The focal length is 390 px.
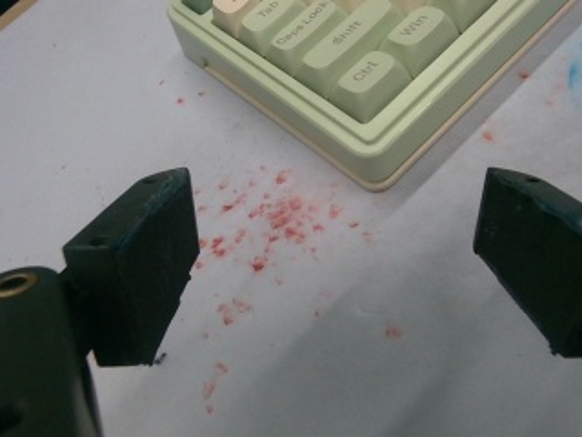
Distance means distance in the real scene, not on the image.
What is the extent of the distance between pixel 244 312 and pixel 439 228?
0.232 feet

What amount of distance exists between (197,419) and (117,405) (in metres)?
0.032

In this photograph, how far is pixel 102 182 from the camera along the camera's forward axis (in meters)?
0.195

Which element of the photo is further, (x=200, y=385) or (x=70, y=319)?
(x=200, y=385)

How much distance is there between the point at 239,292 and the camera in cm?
14.0

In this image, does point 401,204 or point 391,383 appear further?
point 401,204

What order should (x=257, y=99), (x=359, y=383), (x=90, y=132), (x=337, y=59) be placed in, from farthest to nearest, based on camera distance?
(x=90, y=132), (x=257, y=99), (x=337, y=59), (x=359, y=383)

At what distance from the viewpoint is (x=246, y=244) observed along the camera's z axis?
0.148 metres

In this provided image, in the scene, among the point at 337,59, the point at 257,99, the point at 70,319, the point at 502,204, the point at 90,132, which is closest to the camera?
the point at 70,319

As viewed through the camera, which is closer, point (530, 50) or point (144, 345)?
point (144, 345)

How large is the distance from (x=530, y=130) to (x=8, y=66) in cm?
33.8

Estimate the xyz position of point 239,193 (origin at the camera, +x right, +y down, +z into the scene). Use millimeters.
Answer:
(-21, -10, 160)

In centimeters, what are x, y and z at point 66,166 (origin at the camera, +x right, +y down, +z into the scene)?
(-11.6, -2.7, 21.2)

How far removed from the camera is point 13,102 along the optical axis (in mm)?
265

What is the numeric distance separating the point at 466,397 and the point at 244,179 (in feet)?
0.363

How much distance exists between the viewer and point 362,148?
0.124 metres

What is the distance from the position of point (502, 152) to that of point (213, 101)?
0.433 ft

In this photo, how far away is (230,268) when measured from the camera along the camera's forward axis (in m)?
0.146

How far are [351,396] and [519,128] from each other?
10.3 centimetres

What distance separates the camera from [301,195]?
0.488ft

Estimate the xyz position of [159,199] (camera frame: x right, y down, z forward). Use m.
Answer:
(-0.029, -0.004, 0.089)

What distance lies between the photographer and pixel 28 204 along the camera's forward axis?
0.683 feet

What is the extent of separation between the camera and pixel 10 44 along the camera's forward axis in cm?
31.0
